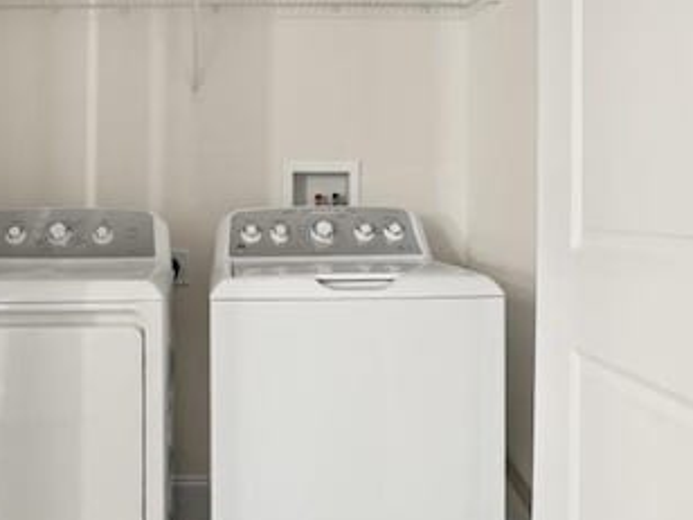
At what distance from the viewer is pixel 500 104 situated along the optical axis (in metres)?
2.45

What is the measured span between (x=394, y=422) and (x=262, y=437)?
26 cm

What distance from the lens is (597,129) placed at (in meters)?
1.46

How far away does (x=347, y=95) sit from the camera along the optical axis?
2.73 metres

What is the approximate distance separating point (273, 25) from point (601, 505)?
5.61ft

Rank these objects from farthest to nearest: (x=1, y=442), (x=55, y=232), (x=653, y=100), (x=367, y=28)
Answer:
(x=367, y=28)
(x=55, y=232)
(x=1, y=442)
(x=653, y=100)

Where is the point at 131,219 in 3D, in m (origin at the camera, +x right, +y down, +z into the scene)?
(-0.54, -0.10, 2.31)

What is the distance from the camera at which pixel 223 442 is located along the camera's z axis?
6.06 feet

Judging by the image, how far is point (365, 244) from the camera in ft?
7.93

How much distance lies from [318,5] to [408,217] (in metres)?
0.70

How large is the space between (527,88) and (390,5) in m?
0.64

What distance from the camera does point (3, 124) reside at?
2593 mm

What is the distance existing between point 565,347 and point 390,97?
1.31 metres

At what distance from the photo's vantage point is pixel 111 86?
8.64ft

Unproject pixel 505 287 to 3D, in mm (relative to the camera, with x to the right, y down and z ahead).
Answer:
(387, 66, 2423)

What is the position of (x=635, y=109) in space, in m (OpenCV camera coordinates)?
(0.38, -0.20, 1.32)

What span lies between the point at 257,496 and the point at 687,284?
101 cm

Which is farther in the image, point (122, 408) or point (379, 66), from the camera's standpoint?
point (379, 66)

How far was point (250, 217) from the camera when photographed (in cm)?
240

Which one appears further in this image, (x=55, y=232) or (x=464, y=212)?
(x=464, y=212)

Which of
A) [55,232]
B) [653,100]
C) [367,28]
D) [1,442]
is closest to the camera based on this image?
[653,100]

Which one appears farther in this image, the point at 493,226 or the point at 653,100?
the point at 493,226

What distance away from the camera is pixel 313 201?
2.73 metres
